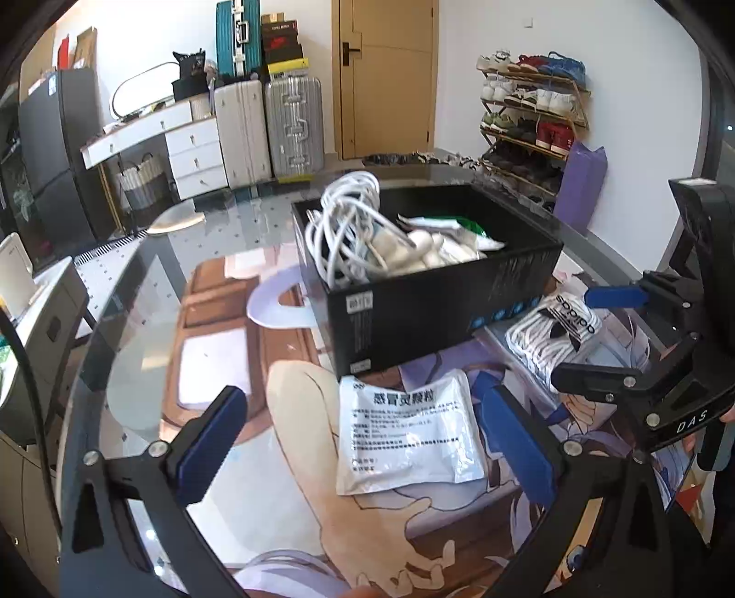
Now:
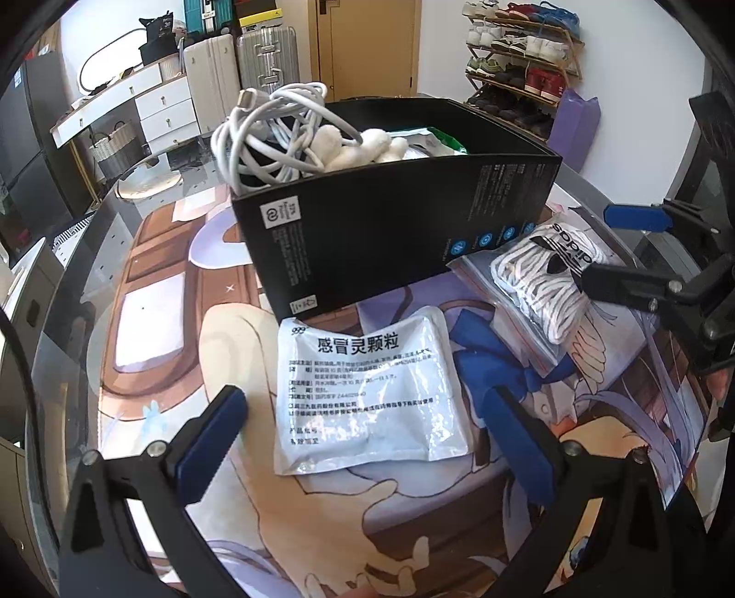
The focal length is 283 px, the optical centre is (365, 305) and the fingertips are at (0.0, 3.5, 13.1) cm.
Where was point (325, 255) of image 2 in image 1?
[382, 331]
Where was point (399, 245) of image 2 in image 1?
[436, 323]
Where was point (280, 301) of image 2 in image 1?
[343, 363]
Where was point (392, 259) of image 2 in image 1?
[430, 333]
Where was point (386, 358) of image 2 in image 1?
[424, 408]
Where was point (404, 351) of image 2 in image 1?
[437, 403]
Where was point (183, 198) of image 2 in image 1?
[233, 254]
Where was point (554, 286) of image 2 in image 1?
[555, 348]
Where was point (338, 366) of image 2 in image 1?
[388, 414]
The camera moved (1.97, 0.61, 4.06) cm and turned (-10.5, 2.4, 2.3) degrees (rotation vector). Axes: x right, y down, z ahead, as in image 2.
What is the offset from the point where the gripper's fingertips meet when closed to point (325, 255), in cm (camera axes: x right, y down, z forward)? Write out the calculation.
Match in image 1: (382, 331)
Lens distortion: small
With the camera's turn undone = (382, 331) rotated by (10.5, -2.4, -2.3) degrees = (370, 279)
Disparity in x = 370 − 325 = 45 px
Pixels from centre = 370 − 365 = 5 px
Depth = (focal length × move right − pixels from centre × move ahead) ÷ disparity = (283 × 1.97 − 5 × 4.06) ÷ 45 = (557.51 − 20.3) ÷ 45 = 537.21 ÷ 45 = 11.9 cm
Right of the camera = (x − centre x) × depth ÷ focal length = (325 − 365) × 11.9 ÷ 283 = -1.7 cm
Down from the camera = (y − centre y) × depth ÷ focal length = (255 − 305) × 11.9 ÷ 283 = -2.1 cm
From the fingertips = (right, down, depth) − fingertips = (-1.7, -2.1, 11.9) − (0.0, 3.5, 13.1) = (-1.7, -5.6, -1.2) cm
Is that point where the fingertips would close? no
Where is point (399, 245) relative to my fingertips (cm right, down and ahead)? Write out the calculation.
Match in image 1: (436, 323)
Lens distortion: small
With the camera's turn undone = (436, 323) rotated by (10.5, -2.4, -2.3) degrees = (424, 268)
Disparity in x = 424 − 399 = 25 px
Pixels from centre = 424 − 365 = 59 px
Depth = (focal length × move right − pixels from centre × move ahead) ÷ disparity = (283 × 1.97 − 59 × 4.06) ÷ 25 = (557.51 − 239.54) ÷ 25 = 317.97 ÷ 25 = 12.7 cm
Right of the camera = (x − centre x) × depth ÷ focal length = (399 − 365) × 12.7 ÷ 283 = 1.5 cm
Down from the camera = (y − centre y) × depth ÷ focal length = (245 − 305) × 12.7 ÷ 283 = -2.7 cm
From the fingertips = (right, down, depth) − fingertips = (1.5, -2.7, 12.7) − (0.0, 3.5, 13.1) = (1.5, -6.2, -0.4) cm
Is that point where the fingertips would close? no
